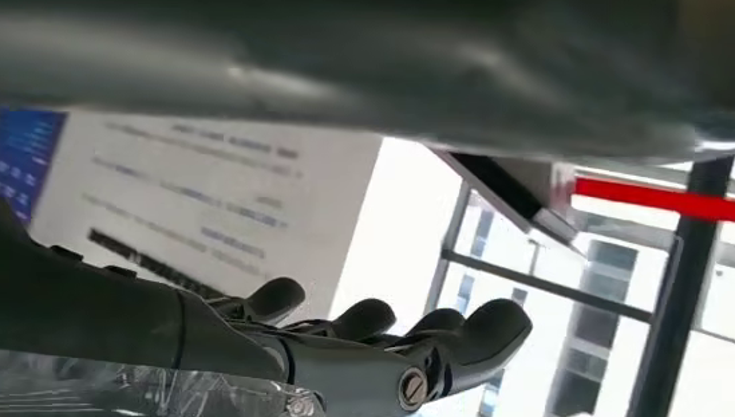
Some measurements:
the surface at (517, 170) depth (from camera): 109 centimetres
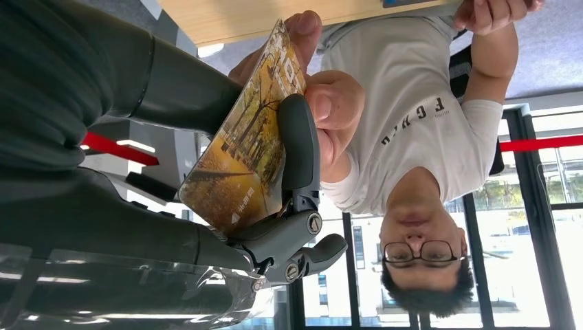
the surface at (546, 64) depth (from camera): 205 centimetres
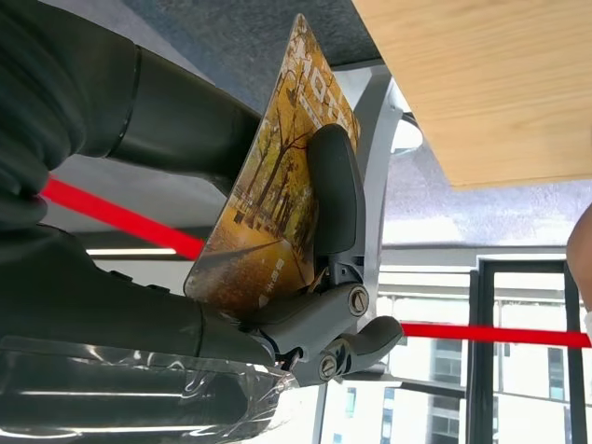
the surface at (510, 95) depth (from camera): 35 centimetres
